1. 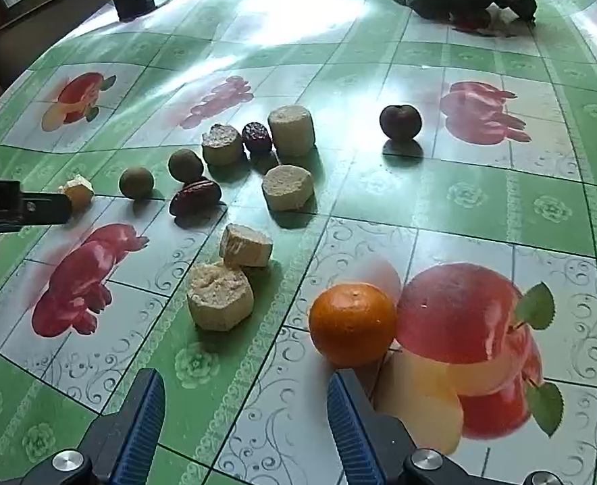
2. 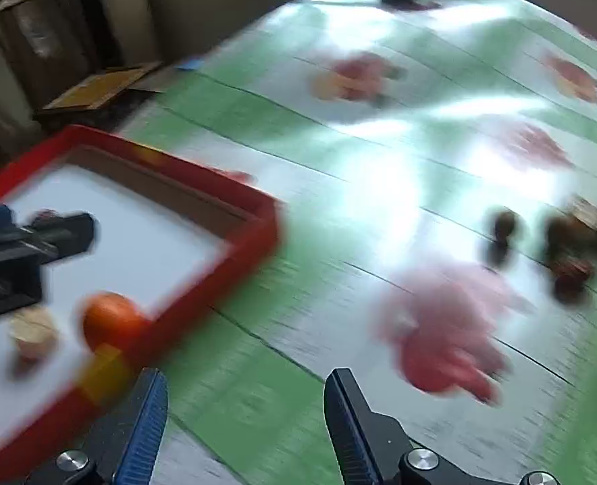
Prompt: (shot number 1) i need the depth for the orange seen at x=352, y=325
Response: Approx. 0.145 m.

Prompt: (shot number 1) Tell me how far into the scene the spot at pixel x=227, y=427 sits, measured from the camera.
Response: Approx. 0.150 m.

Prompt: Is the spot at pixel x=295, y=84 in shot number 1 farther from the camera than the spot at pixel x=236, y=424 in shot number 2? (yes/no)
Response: Yes.

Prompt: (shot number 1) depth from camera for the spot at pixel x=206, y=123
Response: Approx. 0.318 m.

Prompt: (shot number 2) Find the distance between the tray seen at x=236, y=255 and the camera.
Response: Approx. 0.220 m.

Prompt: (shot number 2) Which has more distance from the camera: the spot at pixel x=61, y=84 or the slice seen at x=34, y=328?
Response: The spot at pixel x=61, y=84.

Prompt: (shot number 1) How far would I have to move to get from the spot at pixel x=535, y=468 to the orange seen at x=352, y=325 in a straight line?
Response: Approx. 0.089 m.

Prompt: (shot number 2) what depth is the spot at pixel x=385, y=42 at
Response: Approx. 0.414 m.

